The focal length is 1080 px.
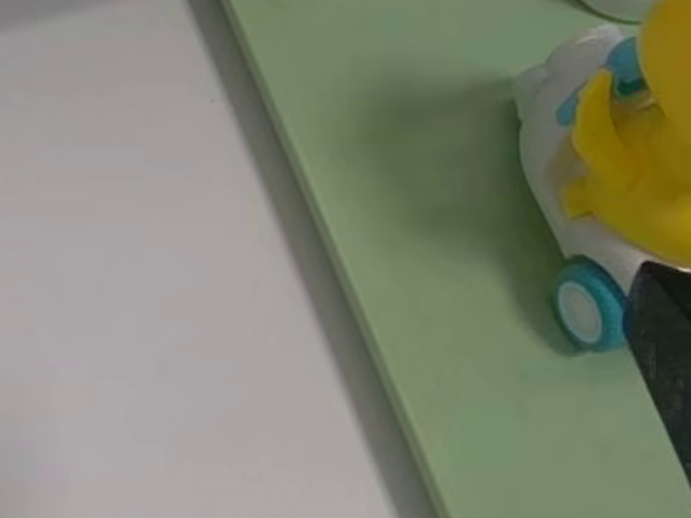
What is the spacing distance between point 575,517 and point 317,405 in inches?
2.85

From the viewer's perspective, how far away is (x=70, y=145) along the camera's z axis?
1.017 feet

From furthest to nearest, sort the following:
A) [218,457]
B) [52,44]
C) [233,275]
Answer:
[52,44] > [233,275] > [218,457]

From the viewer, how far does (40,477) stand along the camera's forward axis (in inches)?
10.50

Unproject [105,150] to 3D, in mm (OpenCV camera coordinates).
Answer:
(-71, -32, 312)

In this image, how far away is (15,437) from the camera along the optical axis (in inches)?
10.63

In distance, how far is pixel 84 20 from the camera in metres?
0.33

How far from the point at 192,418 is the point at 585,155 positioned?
0.395 feet

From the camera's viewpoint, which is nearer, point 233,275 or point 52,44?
point 233,275

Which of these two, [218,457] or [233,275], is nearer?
[218,457]

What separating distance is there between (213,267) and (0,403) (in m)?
0.07

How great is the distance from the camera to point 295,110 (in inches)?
12.91

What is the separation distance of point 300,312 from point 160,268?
41mm

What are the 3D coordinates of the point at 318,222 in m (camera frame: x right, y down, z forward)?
(-0.009, -0.010, 0.306)

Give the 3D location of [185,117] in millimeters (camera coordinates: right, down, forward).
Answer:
(-49, -42, 322)

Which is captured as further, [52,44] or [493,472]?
[52,44]

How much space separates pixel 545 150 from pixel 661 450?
0.09m

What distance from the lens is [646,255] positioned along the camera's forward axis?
28.9 centimetres

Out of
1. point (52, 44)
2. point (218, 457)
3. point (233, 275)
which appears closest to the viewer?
point (218, 457)

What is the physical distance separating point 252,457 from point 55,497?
5.3 cm

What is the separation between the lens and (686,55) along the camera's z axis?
24.4 cm

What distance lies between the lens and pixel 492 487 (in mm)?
290

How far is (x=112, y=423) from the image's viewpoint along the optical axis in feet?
0.91
